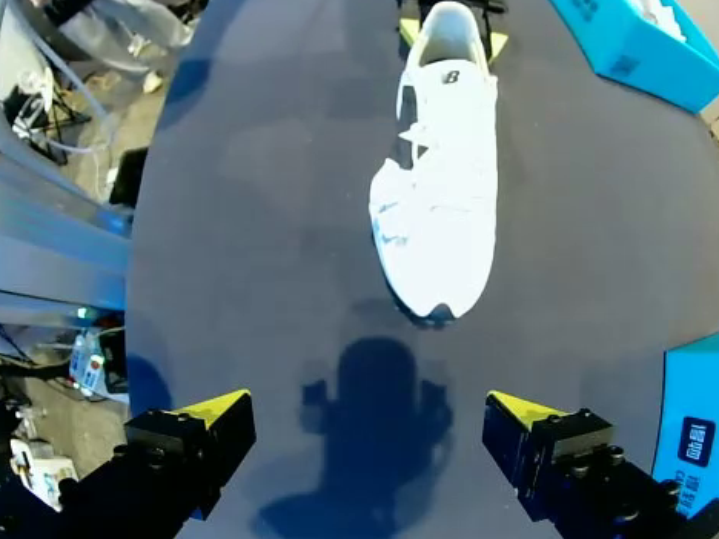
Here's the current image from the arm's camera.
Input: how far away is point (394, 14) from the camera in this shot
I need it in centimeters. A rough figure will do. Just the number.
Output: 36
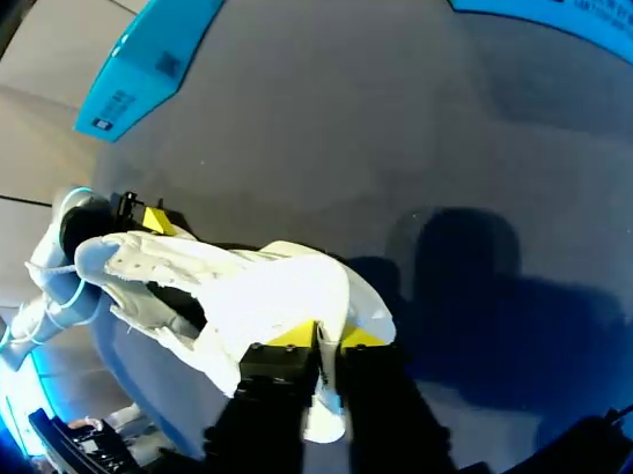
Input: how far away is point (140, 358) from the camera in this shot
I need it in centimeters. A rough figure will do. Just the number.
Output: 31
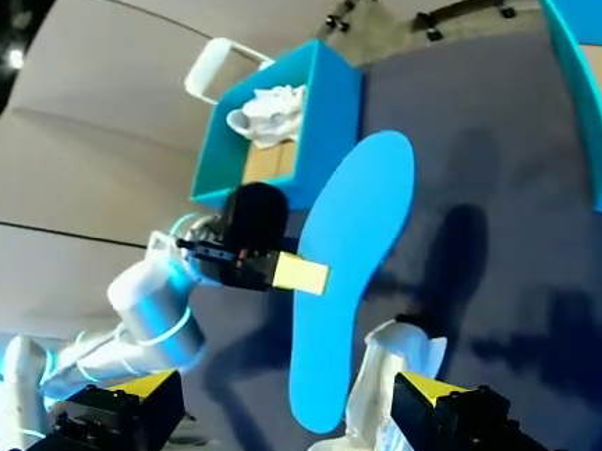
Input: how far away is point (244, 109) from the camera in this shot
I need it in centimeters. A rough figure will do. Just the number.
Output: 61
